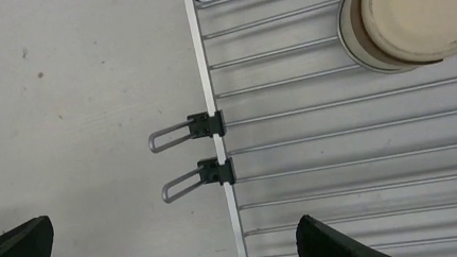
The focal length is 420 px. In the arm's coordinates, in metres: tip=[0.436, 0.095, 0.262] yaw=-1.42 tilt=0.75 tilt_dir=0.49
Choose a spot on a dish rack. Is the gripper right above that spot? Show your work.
Dish rack: pixel (393, 158)
Going straight down, the gripper lands at: (252, 138)
Error right in the image ≈ 0.119 m
Error up in the image ≈ -0.013 m
Image right, in the arm's axes = (cos(yaw), sin(yaw)) = (cos(-1.42), sin(-1.42)) = (0.150, -0.989)
Image up, in the arm's axes = (-sin(yaw), cos(yaw)) = (0.989, 0.150)
Move = error right × image right + error up × image up = 0.119 × (0.150, -0.989) + (-0.013) × (0.989, 0.150) = (0.005, -0.120) m
Target = tip + move = (0.436, 0.095) + (0.005, -0.120) = (0.441, -0.025) m
Length of the move = √(0.005² + (-0.120)²) = 0.120 m
Lined up (within 0.02 m)? 0.120 ≥ 0.02, so no
